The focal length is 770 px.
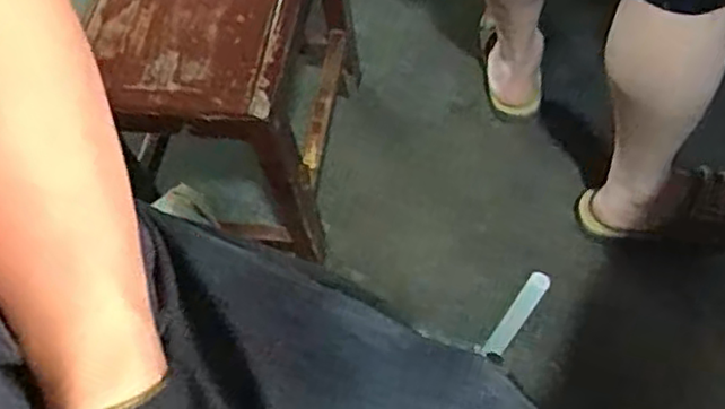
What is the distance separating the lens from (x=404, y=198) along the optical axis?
117.9cm

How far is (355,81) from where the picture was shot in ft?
3.897

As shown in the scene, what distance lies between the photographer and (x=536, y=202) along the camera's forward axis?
1114mm

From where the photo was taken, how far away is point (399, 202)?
118.1 cm

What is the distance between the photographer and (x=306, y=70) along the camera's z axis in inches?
47.46

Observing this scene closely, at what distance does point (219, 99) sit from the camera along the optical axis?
2.504ft

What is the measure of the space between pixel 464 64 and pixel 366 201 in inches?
13.11

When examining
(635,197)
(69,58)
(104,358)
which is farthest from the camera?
(635,197)

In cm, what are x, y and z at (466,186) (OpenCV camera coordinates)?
(15.7, -2.7, 114.8)

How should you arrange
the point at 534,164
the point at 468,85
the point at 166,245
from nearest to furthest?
the point at 166,245
the point at 534,164
the point at 468,85

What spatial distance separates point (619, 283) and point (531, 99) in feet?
1.032

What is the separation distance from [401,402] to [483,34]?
1.046 m

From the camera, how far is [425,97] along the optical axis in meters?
1.281

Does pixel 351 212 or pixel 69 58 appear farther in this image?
pixel 351 212

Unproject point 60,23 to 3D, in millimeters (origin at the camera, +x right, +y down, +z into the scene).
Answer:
(-119, -72, 304)

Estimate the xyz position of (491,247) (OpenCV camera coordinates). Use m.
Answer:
(0.192, 0.064, 1.134)

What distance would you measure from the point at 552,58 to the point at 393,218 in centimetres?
38.7

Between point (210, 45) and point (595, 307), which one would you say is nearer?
point (210, 45)

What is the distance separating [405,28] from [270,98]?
26.85 inches

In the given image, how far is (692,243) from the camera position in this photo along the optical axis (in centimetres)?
110.9

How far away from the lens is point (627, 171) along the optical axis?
1.010 metres

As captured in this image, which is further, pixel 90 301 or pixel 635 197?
pixel 635 197

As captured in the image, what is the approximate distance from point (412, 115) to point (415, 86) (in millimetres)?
66
